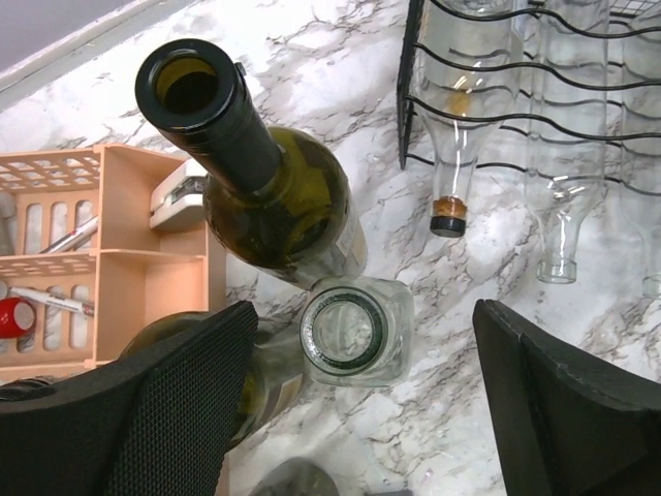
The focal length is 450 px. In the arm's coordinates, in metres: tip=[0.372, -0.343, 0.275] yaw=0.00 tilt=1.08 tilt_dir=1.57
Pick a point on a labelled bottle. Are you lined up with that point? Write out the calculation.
Labelled bottle: at (277, 198)
Going straight down, the gripper lands at: (364, 309)
Offset right in the image ~ -0.041 m
Offset up in the image ~ 0.053 m
Image right, in the arm's axes = (cos(yaw), sin(yaw)) = (cos(0.00), sin(0.00)) = (1.000, 0.000)
Image up, in the arm's axes = (-sin(yaw), cos(yaw)) = (0.000, 1.000)
Move = offset right * image right + offset up * image up = -0.041 * (1.000, 0.000) + 0.053 * (0.000, 1.000) = (-0.041, 0.053) m
Goal = tip + move = (0.372, -0.343) + (-0.041, 0.053) = (0.331, -0.290) m
Length of the move = sqrt((-0.041)**2 + 0.053**2) = 0.067 m
Lined up (within 0.02 m)? 0.067 >= 0.02, so no
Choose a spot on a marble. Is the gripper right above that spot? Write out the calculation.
Marble: at (402, 436)
Going straight down, the gripper lands at: (364, 309)
Offset right in the image ~ 0.020 m
Offset up in the image ~ -0.087 m
Image right, in the arm's axes = (cos(yaw), sin(yaw)) = (cos(0.00), sin(0.00)) = (1.000, 0.000)
Image up, in the arm's axes = (-sin(yaw), cos(yaw)) = (0.000, 1.000)
Move = offset right * image right + offset up * image up = 0.020 * (1.000, 0.000) + (-0.087) * (0.000, 1.000) = (0.020, -0.087) m
Goal = tip + move = (0.372, -0.343) + (0.020, -0.087) = (0.392, -0.430) m
Length of the move = sqrt(0.020**2 + (-0.087)**2) = 0.089 m
Lined up (within 0.02 m)? 0.089 >= 0.02, so no
